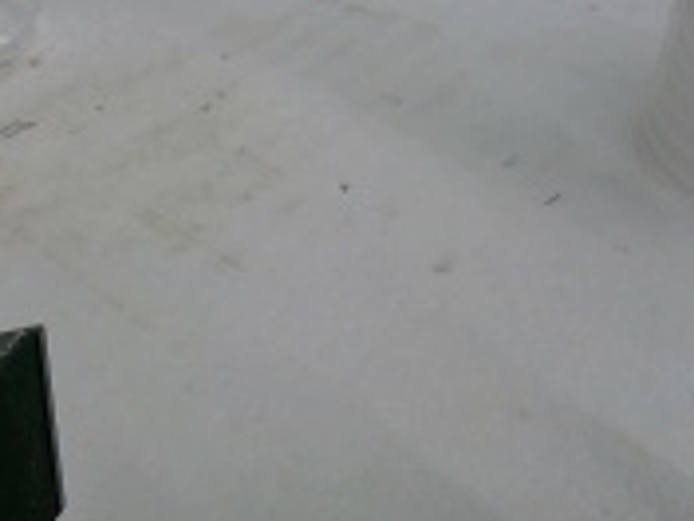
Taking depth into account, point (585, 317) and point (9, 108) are 15 centimetres apart.
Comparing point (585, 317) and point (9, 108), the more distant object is point (9, 108).
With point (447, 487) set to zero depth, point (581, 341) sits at 2 centimetres.
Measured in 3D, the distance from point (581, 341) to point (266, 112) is 10 centimetres.
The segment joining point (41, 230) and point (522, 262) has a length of 10 centimetres.
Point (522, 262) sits 17 centimetres from the camera.
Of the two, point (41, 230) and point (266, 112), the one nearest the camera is point (41, 230).
